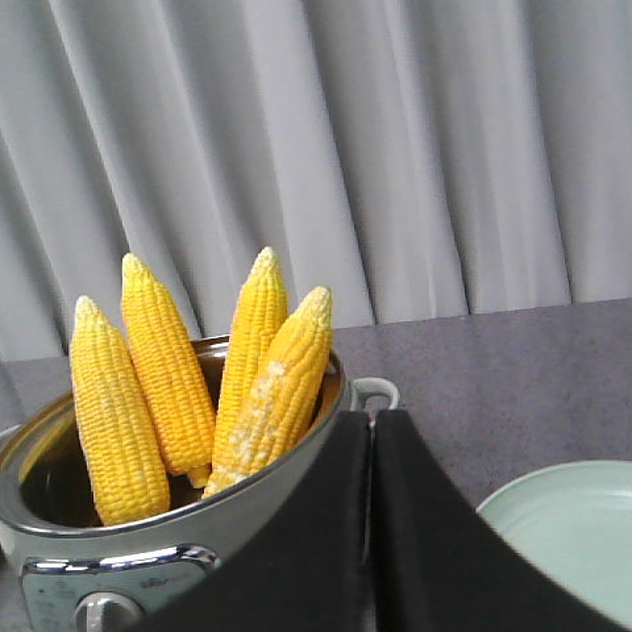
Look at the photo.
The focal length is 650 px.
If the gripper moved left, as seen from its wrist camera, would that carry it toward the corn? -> Yes.
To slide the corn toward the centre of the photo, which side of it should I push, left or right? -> Left.
